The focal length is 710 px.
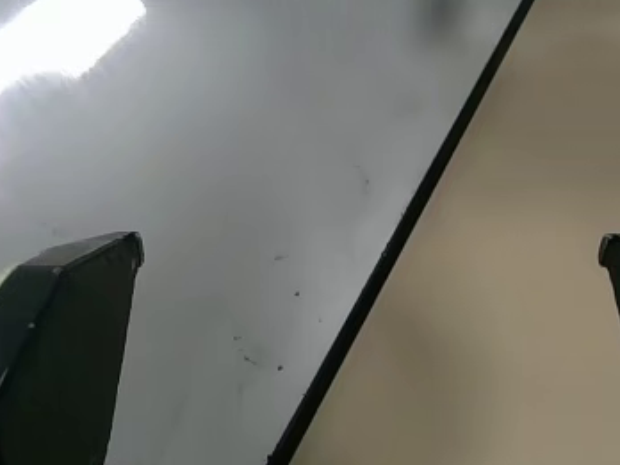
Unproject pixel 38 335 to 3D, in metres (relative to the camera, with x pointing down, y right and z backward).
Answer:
(0.010, -0.026, -0.069)

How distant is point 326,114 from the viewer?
0.645 ft

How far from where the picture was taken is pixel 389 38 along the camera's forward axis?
8.38 inches

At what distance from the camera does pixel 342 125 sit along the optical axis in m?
0.199

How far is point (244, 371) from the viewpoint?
0.557 ft

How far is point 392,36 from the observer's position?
21.4 centimetres

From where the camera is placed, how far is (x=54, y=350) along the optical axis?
7.2 centimetres

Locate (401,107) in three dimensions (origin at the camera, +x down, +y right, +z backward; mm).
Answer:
(-38, 28, -212)

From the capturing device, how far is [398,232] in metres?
0.202

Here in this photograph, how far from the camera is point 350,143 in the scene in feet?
0.654

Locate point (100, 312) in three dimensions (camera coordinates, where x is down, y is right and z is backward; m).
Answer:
(0.010, -0.025, -0.086)

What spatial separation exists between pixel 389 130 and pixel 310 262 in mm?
50

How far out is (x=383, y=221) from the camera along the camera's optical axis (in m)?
0.200
